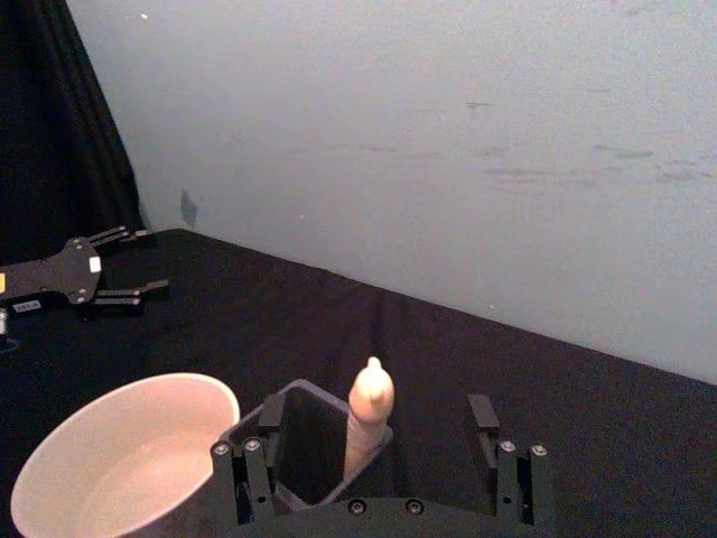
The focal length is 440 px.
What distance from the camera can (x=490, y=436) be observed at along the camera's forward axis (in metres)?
0.144

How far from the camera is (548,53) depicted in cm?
34.1

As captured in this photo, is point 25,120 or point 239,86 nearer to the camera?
point 239,86

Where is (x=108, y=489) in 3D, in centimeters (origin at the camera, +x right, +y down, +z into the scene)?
(-17.3, 15.4, 30.5)

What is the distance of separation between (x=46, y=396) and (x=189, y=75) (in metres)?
0.483

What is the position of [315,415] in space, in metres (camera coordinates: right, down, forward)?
(-0.020, 0.072, 0.219)

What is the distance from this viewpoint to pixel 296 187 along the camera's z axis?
613 millimetres

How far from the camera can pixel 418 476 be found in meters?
0.322

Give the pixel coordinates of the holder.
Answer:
(304,442)

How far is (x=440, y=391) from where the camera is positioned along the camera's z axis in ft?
1.275

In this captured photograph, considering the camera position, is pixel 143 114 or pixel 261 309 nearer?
pixel 261 309

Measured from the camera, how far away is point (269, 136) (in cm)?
60.4

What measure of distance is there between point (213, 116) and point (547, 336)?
56.1 centimetres

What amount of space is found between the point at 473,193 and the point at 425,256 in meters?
0.102

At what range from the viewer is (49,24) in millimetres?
822

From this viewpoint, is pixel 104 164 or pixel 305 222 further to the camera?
pixel 104 164

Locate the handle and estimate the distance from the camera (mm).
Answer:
[371, 406], 166 mm

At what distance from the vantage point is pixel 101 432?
1.028ft

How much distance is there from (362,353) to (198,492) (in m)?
0.234
